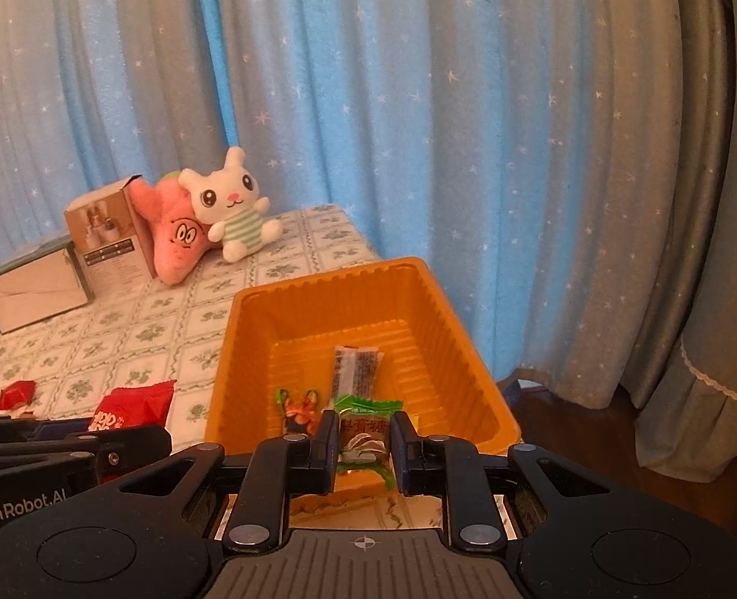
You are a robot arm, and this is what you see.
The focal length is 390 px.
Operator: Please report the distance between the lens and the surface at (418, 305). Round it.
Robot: About 42 centimetres from the camera.
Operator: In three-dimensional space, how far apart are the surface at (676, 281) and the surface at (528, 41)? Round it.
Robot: Approximately 76 centimetres.
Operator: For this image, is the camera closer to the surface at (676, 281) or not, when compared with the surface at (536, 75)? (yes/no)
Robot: No.
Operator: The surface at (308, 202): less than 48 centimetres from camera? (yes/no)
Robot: No.
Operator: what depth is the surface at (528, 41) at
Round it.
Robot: It's about 69 centimetres away.
